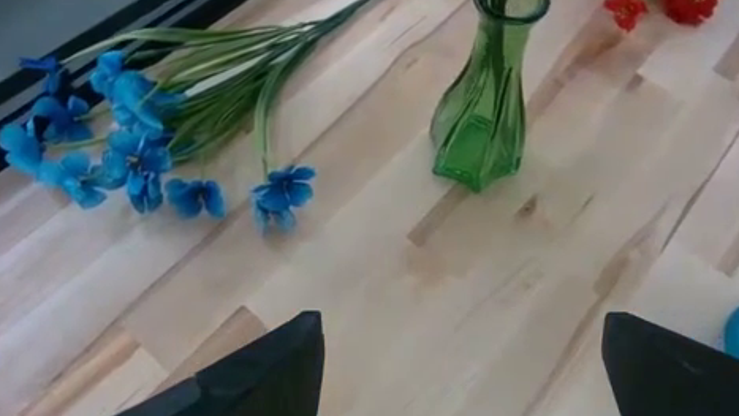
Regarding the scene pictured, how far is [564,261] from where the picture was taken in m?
0.311

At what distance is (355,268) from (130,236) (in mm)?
142

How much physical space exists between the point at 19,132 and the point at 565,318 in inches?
13.79

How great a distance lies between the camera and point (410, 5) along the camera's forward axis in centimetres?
42.2

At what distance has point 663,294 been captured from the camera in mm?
297

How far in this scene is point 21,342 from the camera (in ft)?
0.997

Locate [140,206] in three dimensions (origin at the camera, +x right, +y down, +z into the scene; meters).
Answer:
(-0.137, 0.000, 0.322)

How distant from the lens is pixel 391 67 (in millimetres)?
392

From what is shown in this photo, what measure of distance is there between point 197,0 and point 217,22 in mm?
20

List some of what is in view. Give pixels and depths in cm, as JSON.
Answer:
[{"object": "green vase", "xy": [486, 84], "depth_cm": 28.3}]

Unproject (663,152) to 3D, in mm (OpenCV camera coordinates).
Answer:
(209, -40, 347)

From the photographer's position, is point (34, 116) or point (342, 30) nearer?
point (34, 116)

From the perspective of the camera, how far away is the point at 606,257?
311mm

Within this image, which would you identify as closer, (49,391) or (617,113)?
(49,391)

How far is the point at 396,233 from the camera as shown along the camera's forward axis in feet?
1.068

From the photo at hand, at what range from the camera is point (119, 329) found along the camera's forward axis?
11.98 inches

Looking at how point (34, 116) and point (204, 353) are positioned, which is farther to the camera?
point (34, 116)

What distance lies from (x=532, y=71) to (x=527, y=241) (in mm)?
143
